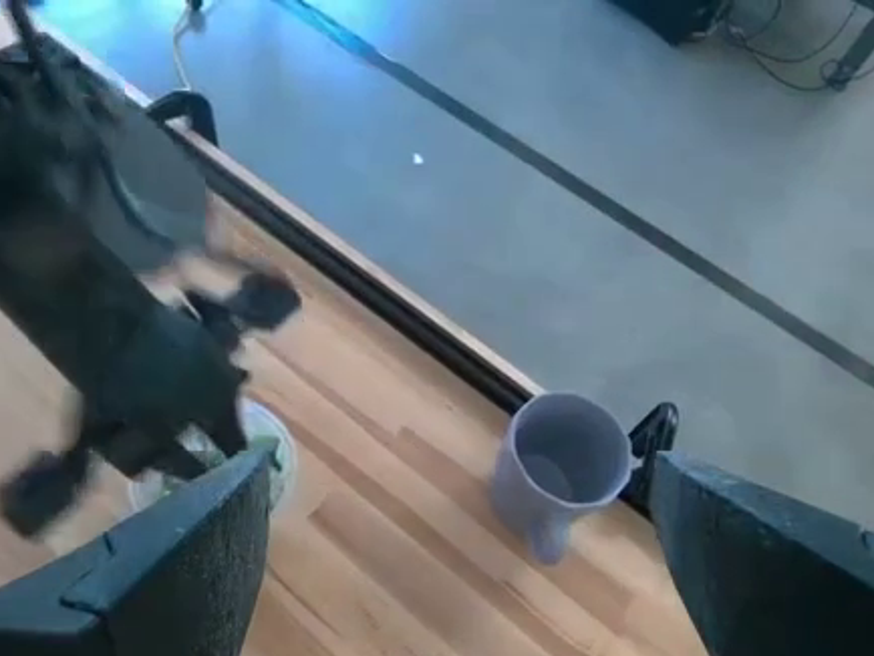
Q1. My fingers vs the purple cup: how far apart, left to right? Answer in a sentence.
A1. The side-to-side move that centers the gripper on the purple cup is 10.7 cm to the right.

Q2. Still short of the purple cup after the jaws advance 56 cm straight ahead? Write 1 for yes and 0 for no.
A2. 0

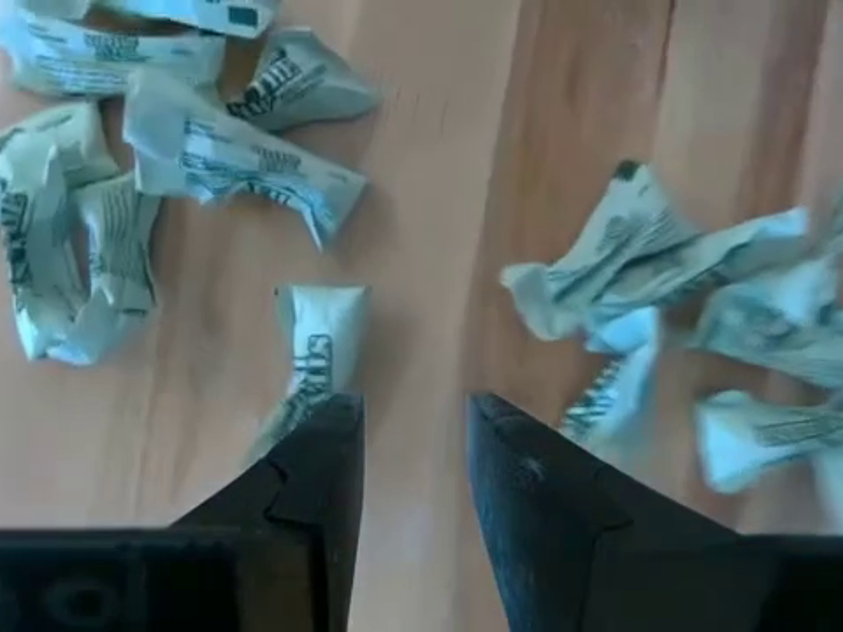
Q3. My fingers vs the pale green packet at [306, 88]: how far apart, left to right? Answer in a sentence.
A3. The side-to-side move that centers the gripper on the pale green packet at [306, 88] is 2.7 cm to the left.

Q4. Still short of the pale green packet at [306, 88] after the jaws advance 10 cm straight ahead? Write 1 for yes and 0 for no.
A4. 0

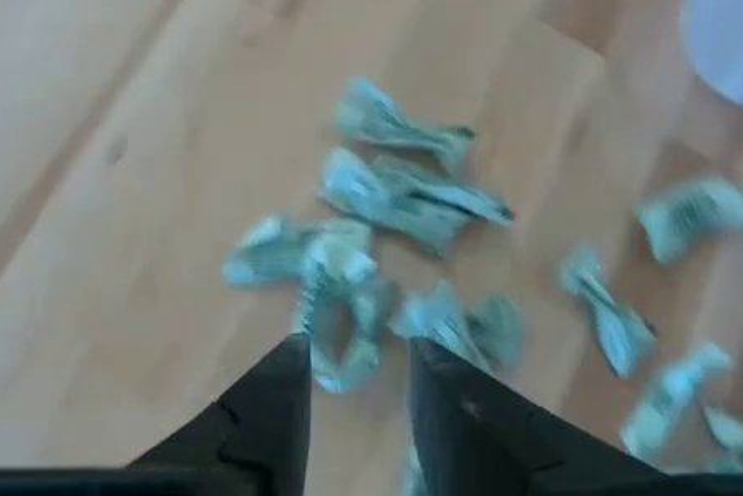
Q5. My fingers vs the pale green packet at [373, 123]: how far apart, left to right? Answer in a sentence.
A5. The side-to-side move that centers the gripper on the pale green packet at [373, 123] is 1.3 cm to the right.

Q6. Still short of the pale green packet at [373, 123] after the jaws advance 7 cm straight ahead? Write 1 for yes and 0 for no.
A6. 1

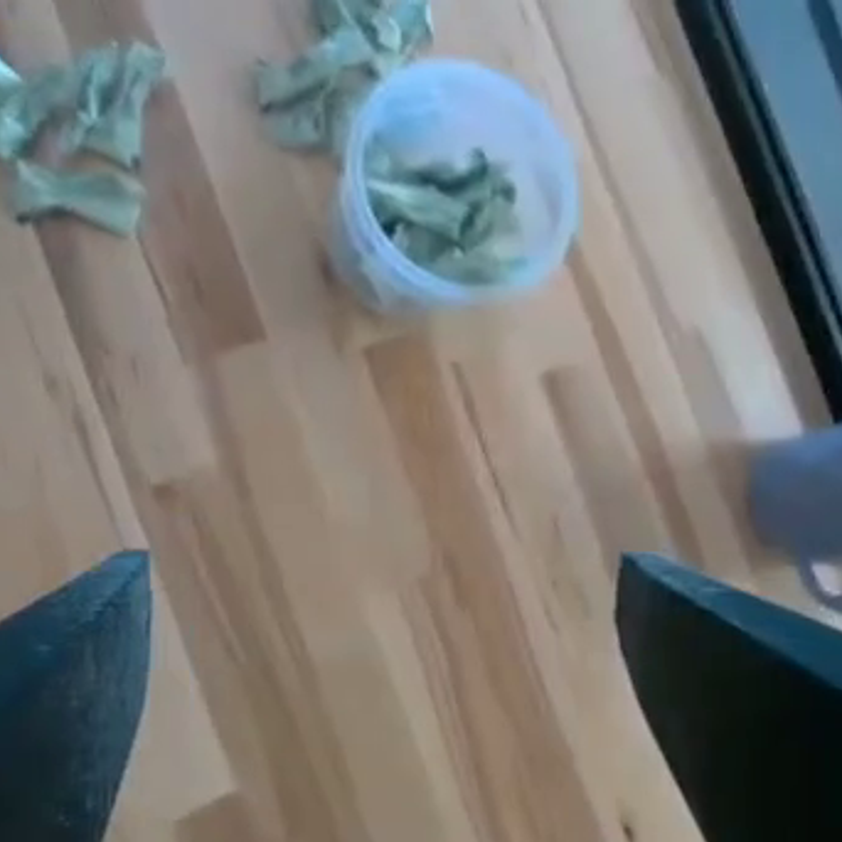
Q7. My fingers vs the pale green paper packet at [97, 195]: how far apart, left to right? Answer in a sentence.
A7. The side-to-side move that centers the gripper on the pale green paper packet at [97, 195] is 11.8 cm to the left.

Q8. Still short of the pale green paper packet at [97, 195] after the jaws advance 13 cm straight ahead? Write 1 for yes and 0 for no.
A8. 1

